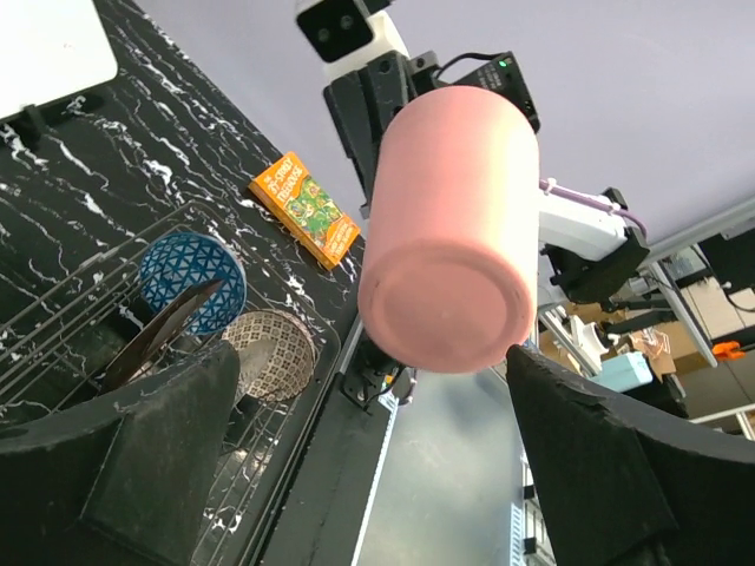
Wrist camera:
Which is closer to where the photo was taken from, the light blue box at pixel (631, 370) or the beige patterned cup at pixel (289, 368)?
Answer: the beige patterned cup
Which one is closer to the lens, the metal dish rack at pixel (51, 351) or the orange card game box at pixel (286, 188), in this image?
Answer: the metal dish rack
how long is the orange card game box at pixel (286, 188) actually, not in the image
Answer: 199 millimeters
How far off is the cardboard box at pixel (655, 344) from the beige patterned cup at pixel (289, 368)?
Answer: 4567 millimeters
